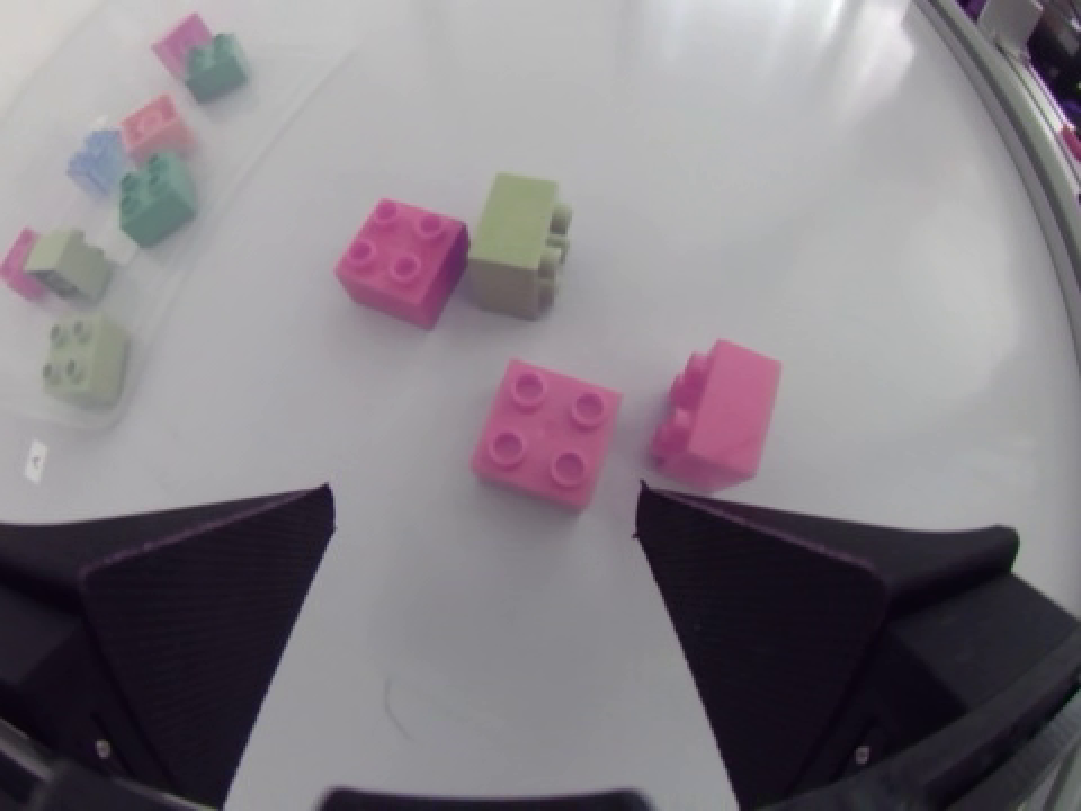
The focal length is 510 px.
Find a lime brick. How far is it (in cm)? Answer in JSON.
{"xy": [521, 242], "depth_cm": 13.4}
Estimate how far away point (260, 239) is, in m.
0.183
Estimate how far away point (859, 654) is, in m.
0.038
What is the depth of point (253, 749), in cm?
11.8
